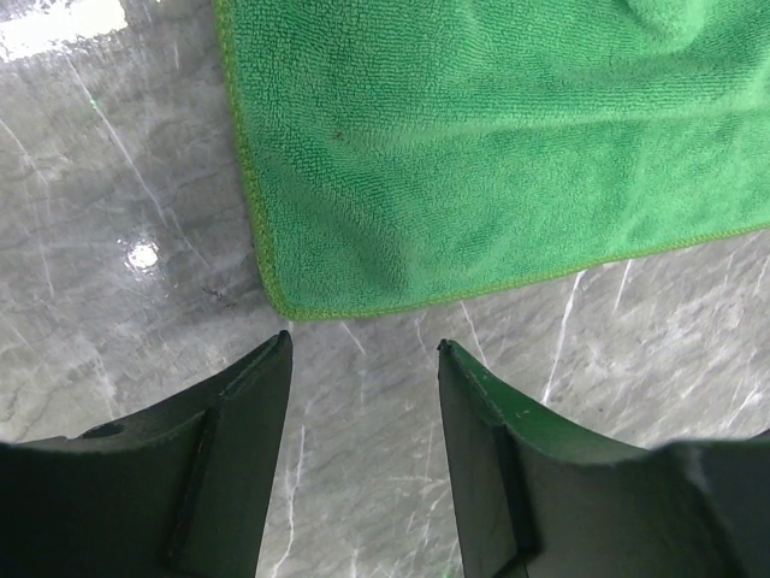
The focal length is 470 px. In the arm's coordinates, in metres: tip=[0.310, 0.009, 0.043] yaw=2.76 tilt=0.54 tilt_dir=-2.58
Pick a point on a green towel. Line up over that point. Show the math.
Green towel: pixel (442, 151)
Going straight down, the gripper lands at: (340, 303)
Offset right in the image ≈ 0.039 m
Offset up in the image ≈ 0.054 m
Image right, in the arm's axes = (cos(yaw), sin(yaw)) = (cos(2.76), sin(2.76)) = (-0.928, 0.372)
Image up, in the arm's axes = (-sin(yaw), cos(yaw)) = (-0.372, -0.928)
Move = offset right × image right + offset up × image up = 0.039 × (-0.928, 0.372) + 0.054 × (-0.372, -0.928) = (-0.056, -0.036) m
Goal = tip + move = (0.310, 0.009) + (-0.056, -0.036) = (0.254, -0.027) m
Length of the move = √((-0.056)² + (-0.036)²) = 0.067 m
Already lined up (within 0.02 m)? 0.067 ≥ 0.02, so no
